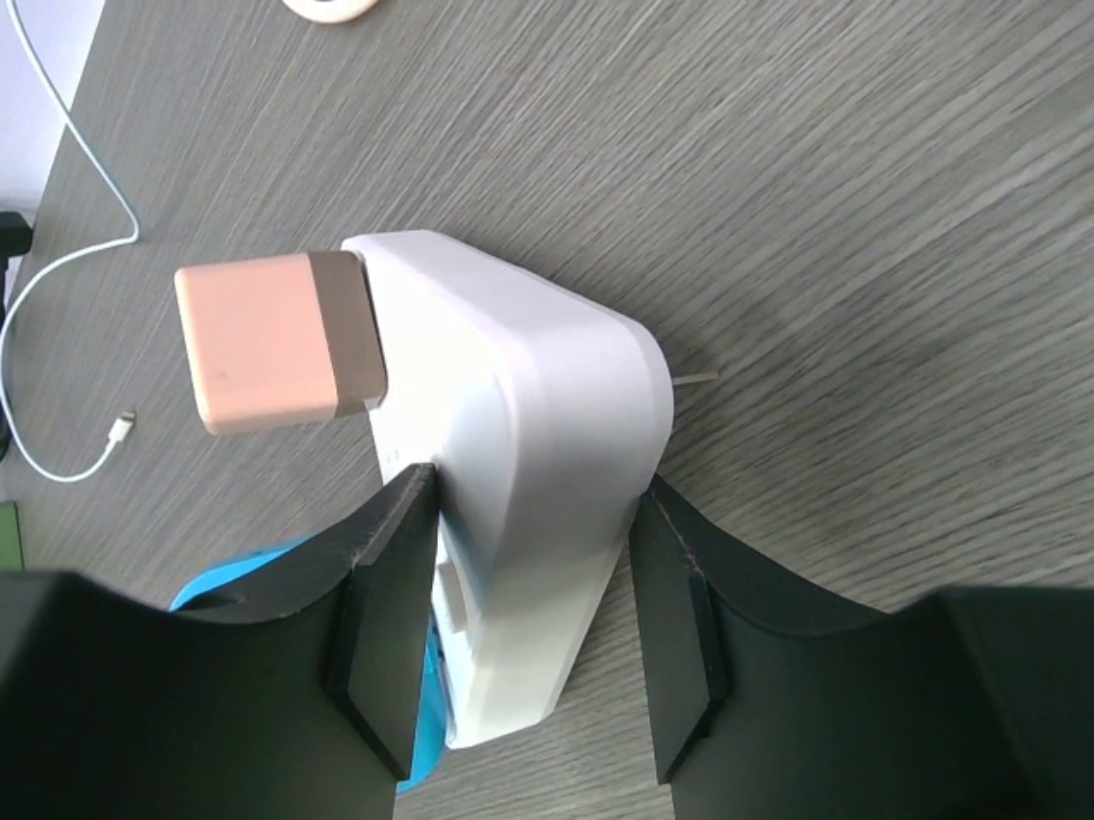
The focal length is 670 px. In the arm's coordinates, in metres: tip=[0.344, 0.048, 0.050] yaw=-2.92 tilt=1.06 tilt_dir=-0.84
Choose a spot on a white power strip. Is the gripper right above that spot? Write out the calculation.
White power strip: pixel (547, 376)
Spot straight below the gripper: (537, 489)
Error right in the picture ≈ 0.028 m
Error up in the picture ≈ 0.023 m
Picture right, in the arm's axes = (cos(yaw), sin(yaw)) = (cos(-2.92), sin(-2.92)) = (-0.976, -0.220)
Picture up, in the arm's axes = (-sin(yaw), cos(yaw)) = (0.220, -0.976)
Move = error right × picture right + error up × picture up = 0.028 × (-0.976, -0.220) + 0.023 × (0.220, -0.976) = (-0.022, -0.029) m
Goal = tip + move = (0.344, 0.048) + (-0.022, -0.029) = (0.322, 0.019) m
Length of the move = √((-0.022)² + (-0.029)²) = 0.036 m
Lined up (within 0.02 m)? 0.036 ≥ 0.02, so no
